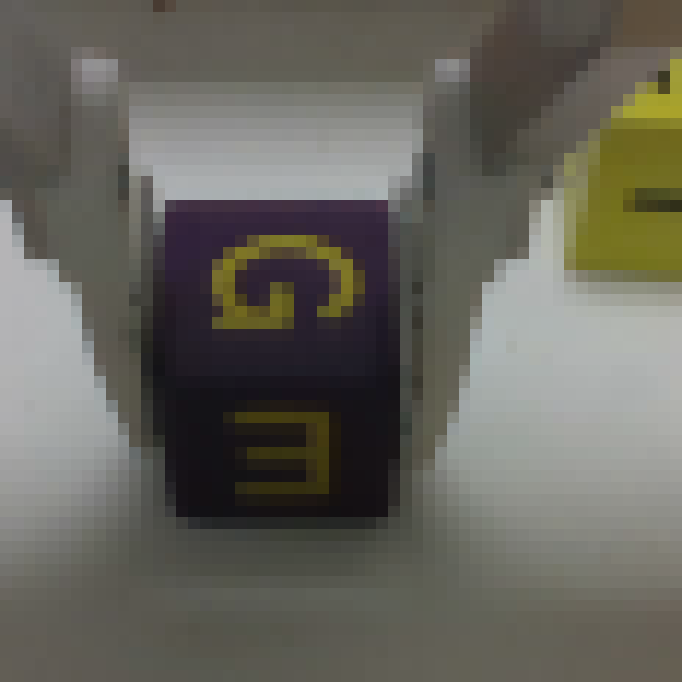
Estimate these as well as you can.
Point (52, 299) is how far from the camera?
About 221 mm from the camera.
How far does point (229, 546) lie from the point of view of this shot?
I'd estimate 191 mm.
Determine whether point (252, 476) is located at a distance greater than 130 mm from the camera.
yes
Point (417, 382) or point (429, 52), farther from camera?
Probably point (429, 52).
